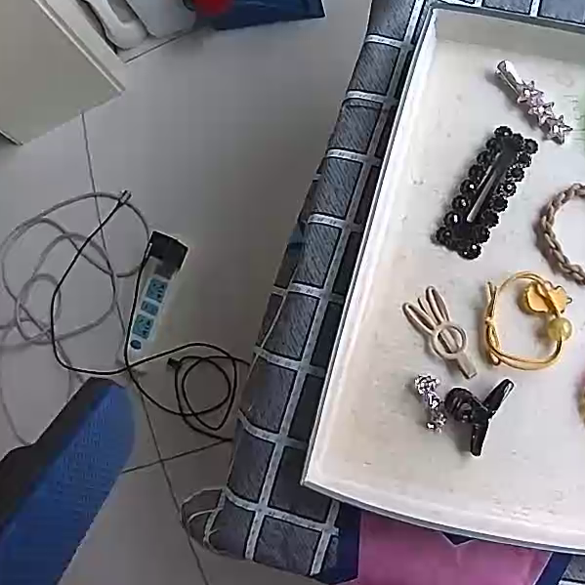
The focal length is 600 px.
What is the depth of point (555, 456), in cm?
30.0
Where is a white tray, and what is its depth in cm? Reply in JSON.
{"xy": [546, 484], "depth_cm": 29.6}
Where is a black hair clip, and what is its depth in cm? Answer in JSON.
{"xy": [502, 158], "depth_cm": 35.0}
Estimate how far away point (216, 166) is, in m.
1.01
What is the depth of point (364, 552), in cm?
29.6
